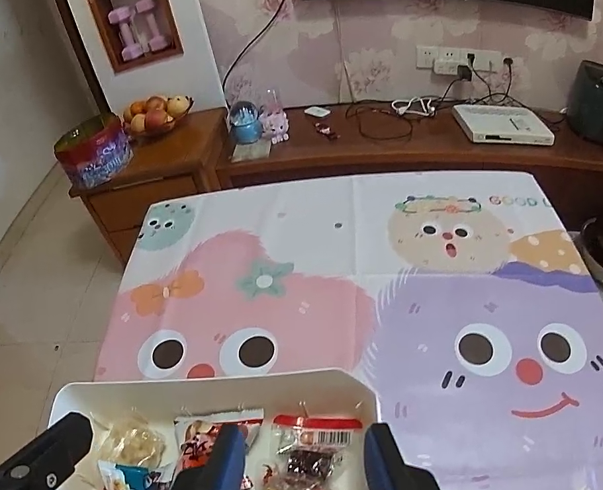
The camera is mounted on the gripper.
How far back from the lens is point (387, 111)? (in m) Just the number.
1.46
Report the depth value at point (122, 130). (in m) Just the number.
1.18
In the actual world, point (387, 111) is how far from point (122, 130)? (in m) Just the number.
0.93
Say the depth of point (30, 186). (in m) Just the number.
2.15
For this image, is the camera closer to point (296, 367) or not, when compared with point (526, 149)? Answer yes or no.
Yes
